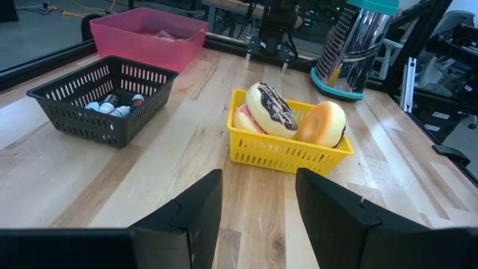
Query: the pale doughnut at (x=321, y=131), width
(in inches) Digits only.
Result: 2.3
